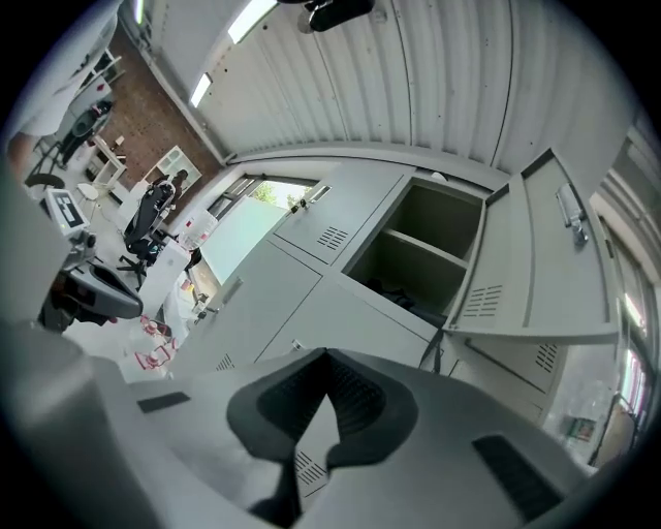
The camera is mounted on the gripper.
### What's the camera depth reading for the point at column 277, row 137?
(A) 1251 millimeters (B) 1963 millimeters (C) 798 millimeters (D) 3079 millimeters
B

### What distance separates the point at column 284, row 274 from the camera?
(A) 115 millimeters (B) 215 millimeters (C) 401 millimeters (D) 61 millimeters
C

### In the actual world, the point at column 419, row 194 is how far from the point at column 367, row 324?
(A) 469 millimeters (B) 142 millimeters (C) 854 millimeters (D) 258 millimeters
A

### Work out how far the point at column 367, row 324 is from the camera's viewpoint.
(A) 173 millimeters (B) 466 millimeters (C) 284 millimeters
C

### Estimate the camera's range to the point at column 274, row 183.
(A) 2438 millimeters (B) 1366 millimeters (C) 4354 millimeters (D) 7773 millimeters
A

